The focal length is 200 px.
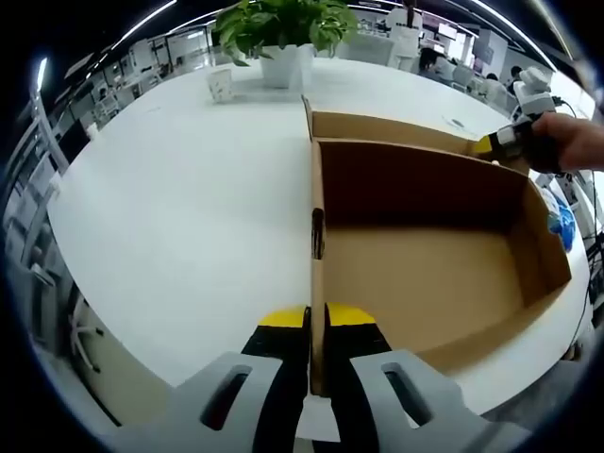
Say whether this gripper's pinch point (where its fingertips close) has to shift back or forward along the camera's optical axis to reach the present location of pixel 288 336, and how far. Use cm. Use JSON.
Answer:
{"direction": "back", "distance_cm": 4.8}

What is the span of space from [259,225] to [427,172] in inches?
6.75

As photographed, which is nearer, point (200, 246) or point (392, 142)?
point (200, 246)

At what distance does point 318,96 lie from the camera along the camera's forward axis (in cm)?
40.6

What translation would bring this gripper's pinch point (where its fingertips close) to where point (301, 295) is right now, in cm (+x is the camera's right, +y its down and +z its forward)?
(-0.5, 1.5, 3.7)

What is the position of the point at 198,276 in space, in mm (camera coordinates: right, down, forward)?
(-109, 57, 168)

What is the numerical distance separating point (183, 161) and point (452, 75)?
10.953 ft

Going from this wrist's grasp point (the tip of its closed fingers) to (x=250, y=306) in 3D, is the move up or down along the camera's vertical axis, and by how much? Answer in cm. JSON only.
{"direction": "down", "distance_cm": 2.5}

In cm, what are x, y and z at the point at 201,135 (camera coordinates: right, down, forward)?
(-20.9, -15.9, 32.0)

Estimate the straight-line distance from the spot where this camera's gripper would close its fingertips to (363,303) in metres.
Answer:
0.055

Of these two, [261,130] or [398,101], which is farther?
[398,101]

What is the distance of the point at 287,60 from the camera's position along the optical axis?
14.81 inches

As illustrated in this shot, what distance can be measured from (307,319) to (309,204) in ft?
0.472

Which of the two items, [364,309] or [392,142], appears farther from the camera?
[392,142]

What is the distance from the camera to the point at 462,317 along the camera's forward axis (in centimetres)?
13.3

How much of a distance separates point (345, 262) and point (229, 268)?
0.107 meters

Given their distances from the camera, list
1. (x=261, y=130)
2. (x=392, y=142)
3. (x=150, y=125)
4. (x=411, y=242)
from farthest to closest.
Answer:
(x=150, y=125), (x=261, y=130), (x=392, y=142), (x=411, y=242)

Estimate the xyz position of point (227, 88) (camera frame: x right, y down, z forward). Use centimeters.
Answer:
(-20.6, -32.5, 39.2)

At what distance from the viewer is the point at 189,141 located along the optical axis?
0.311 m

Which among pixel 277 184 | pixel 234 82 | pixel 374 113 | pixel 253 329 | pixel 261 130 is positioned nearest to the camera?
pixel 253 329

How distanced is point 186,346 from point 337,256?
0.544 feet

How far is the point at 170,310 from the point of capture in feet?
0.477

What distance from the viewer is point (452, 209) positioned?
189mm

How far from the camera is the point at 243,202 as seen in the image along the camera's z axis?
221mm

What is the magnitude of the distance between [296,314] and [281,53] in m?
0.517

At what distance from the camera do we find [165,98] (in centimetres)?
56.3

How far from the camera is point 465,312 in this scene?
13.5cm
